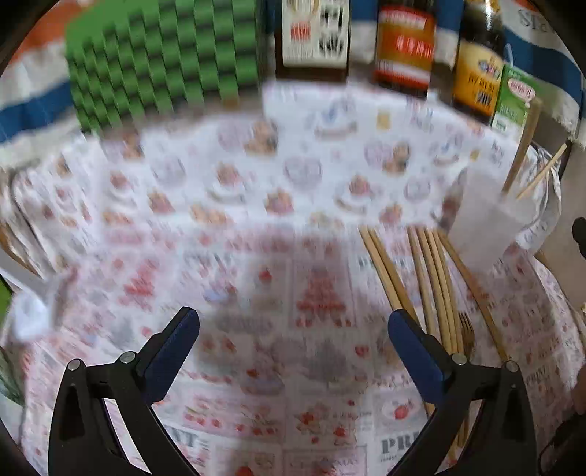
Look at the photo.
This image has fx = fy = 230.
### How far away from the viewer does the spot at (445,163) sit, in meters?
I'd say 0.196 m.

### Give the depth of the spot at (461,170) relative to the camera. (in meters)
It's about 0.200 m away.

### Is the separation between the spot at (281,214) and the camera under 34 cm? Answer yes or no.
Yes

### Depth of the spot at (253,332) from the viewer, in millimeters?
162 mm, roughly.

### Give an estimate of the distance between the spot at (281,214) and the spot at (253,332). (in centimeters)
Approximately 13.0 cm.

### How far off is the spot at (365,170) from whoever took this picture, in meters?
I'd say 0.206 m.

